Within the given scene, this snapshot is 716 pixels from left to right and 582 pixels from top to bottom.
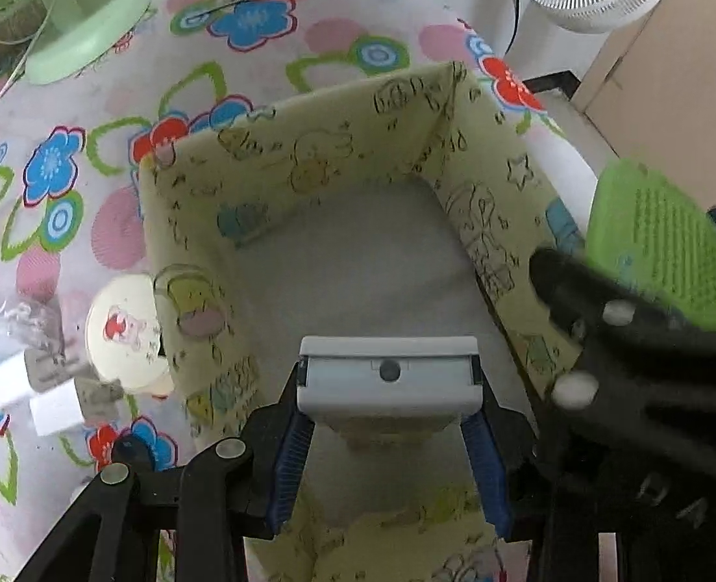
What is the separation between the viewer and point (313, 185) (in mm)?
201

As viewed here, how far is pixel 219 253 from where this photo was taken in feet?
0.651

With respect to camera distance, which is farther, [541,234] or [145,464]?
[145,464]

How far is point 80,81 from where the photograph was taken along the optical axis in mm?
284

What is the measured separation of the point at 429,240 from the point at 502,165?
0.259 feet

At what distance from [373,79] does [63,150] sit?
28.8 cm

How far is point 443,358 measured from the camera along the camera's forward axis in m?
0.092

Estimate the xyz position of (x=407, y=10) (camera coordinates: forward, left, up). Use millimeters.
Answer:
(303, -42, 262)

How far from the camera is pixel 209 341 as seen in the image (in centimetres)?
14.5

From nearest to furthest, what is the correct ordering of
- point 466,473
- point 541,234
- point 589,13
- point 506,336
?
point 541,234
point 466,473
point 506,336
point 589,13

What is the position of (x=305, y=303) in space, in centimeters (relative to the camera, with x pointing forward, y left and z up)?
(22.1, 2.9, -0.7)

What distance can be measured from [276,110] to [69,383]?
0.606 feet

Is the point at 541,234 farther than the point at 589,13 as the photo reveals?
No

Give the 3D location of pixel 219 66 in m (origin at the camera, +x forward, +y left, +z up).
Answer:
(0.281, 0.120, 0.185)

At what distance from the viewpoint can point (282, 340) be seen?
0.215 meters

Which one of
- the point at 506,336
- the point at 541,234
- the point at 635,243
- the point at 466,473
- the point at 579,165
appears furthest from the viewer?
the point at 579,165

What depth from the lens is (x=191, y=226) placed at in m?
0.165

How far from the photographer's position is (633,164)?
12.1cm

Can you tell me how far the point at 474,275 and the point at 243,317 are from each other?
131mm

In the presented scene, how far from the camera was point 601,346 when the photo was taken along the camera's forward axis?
0.070 m

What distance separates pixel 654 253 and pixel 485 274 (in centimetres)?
10.7

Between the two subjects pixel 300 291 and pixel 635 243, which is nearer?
pixel 635 243

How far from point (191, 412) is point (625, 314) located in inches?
4.95
